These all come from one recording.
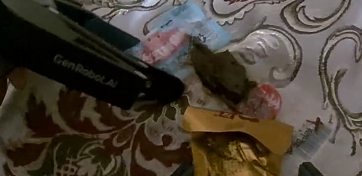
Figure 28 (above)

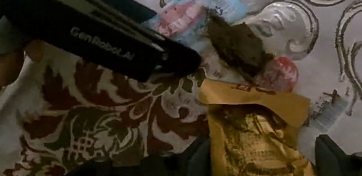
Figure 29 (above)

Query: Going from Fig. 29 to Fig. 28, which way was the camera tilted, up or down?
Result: up
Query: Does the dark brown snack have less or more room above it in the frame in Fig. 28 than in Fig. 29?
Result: more
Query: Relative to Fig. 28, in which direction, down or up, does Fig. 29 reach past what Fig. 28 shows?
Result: down
